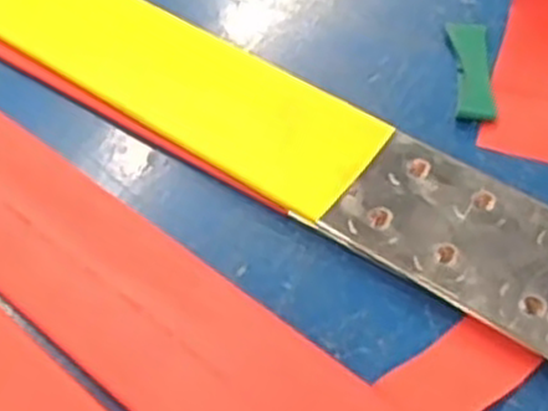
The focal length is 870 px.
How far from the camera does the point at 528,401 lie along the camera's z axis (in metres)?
0.516

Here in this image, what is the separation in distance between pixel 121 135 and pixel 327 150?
165 millimetres

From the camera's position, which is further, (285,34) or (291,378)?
(285,34)

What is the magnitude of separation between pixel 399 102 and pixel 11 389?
34.2cm

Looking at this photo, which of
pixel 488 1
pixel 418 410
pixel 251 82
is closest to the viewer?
pixel 418 410

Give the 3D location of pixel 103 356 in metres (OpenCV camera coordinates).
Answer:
(-0.105, 0.093, 0.544)

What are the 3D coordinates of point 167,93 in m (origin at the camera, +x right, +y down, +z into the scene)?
(-0.081, -0.085, 0.655)

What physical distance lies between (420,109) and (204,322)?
0.237 meters

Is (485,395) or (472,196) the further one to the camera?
(472,196)

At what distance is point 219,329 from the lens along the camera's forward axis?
1.780ft

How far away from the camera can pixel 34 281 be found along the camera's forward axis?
0.580 m

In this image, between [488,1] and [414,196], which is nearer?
[414,196]

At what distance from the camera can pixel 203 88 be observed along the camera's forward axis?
0.654 metres

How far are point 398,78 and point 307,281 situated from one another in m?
0.192

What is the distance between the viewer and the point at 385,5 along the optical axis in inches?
28.55

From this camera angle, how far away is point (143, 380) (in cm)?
53.2

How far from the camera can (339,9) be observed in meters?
0.729

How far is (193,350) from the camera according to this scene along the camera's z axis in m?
0.537

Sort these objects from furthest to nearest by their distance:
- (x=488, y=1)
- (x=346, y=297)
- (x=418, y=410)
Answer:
(x=488, y=1) > (x=346, y=297) > (x=418, y=410)

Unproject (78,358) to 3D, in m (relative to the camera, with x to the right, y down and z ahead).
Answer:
(-0.121, 0.094, 0.546)

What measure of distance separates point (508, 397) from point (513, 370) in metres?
0.017

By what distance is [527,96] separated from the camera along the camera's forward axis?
653 millimetres

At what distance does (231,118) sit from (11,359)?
223 millimetres
